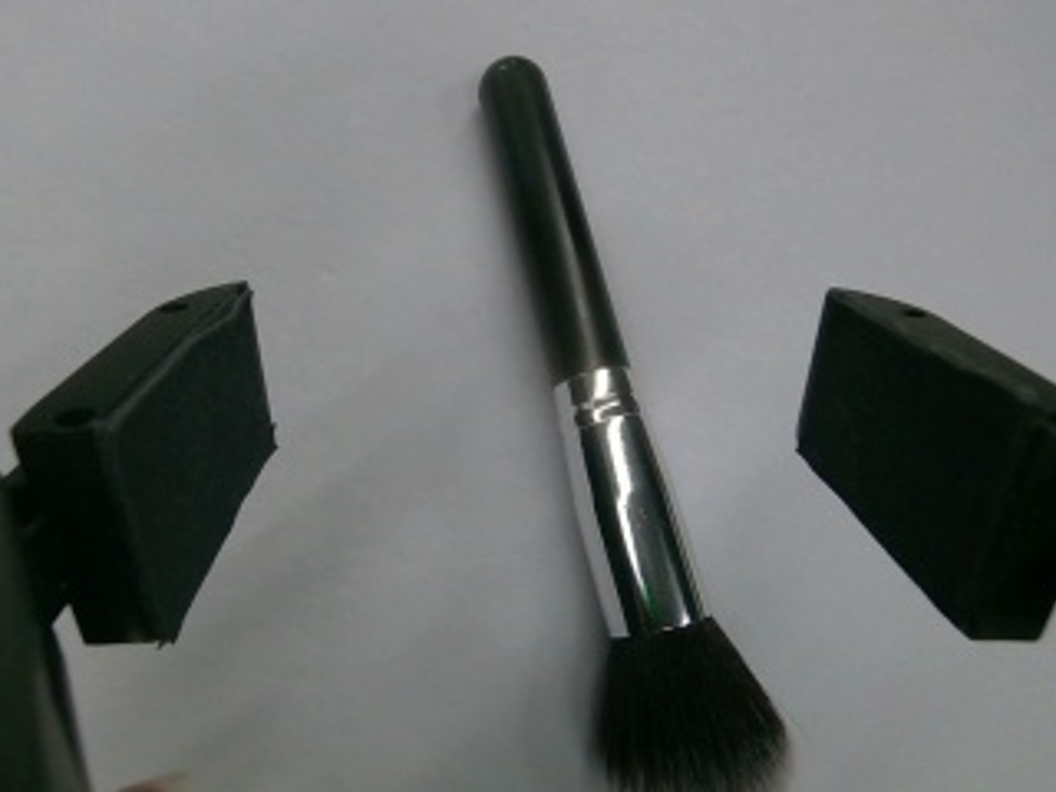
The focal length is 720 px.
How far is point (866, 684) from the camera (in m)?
0.154
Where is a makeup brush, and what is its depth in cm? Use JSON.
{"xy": [691, 734], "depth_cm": 13.0}
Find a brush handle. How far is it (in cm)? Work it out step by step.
Pixel: (585, 348)
Edge pixels: (516, 223), (580, 207)
Size in pixels = √((580 - 516)² + (223 - 207)²) = 66 px
Real size ≈ 1.4 cm
Distance from the camera = focal length × real size / size in pixels = 720 × 1.4 / 66 = 15.3 cm
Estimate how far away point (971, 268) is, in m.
0.185
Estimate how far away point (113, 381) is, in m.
0.075
